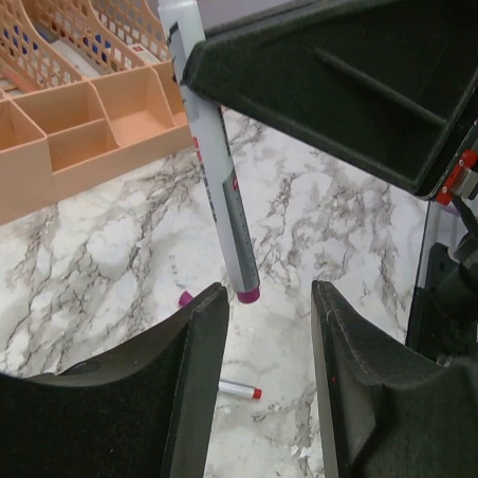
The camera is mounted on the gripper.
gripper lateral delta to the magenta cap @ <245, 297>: left 0.009 m
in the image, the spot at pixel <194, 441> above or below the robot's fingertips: below
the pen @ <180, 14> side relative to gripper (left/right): left
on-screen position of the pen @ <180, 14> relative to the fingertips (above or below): above
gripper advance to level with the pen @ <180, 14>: 0.023 m
